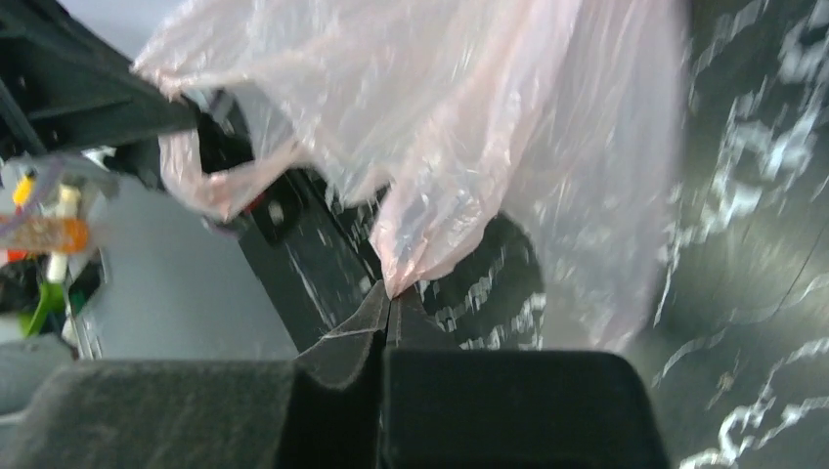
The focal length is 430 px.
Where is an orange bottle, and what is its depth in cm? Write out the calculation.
Pixel: (47, 234)
Endpoints: (44, 217), (44, 253)
Size in the image = 253 - 217 = 36 px
Actual size: about 6.2 cm
Depth = focal length * actual size / size in the image = 430 * 6.2 / 36 = 74.1 cm
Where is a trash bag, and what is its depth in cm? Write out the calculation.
Pixel: (562, 103)
Endpoints: (162, 174), (671, 174)
Size in the image = 671 - 162 = 509 px
Actual size: about 32.6 cm
Depth = focal length * actual size / size in the image = 430 * 32.6 / 509 = 27.5 cm
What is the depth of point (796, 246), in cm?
23.8
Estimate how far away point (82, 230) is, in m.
0.75
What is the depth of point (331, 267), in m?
0.43
